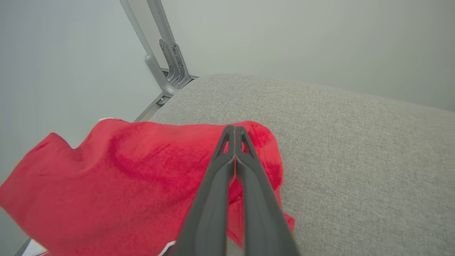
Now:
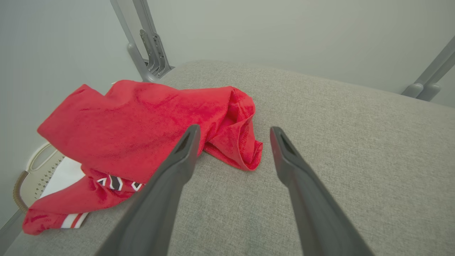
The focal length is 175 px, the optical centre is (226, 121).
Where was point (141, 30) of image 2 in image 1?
[160, 40]
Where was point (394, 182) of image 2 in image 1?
out of view
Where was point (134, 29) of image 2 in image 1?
[152, 39]
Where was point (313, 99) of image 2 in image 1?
[367, 134]
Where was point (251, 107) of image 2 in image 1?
[275, 165]
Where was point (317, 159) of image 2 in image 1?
[380, 246]
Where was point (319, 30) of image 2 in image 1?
[362, 29]
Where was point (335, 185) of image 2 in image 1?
out of view
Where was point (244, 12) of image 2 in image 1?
[268, 13]
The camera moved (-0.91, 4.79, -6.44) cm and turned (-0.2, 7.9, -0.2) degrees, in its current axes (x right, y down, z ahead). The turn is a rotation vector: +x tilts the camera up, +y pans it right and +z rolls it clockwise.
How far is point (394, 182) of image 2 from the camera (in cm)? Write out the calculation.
Match in image 1: out of view, so can't triangulate
Depth ≈ 17.6 cm
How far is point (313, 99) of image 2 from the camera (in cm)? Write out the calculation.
Match in image 1: (367, 134)
Lens distortion: small
With the camera's turn undone = (367, 134) rotated by (0.2, -7.9, 0.2) degrees = (331, 133)
Parallax in y = 133 − 99 = 34 px
Pixels from centre = 133 − 121 = 12 px
Depth = (focal length × move down − pixels from centre × move ahead) ÷ parallax = (175 × 4.79 − 12 × (-6.44)) ÷ 34 = (838.25 − (-77.28)) ÷ 34 = 915.53 ÷ 34 = 26.9 cm
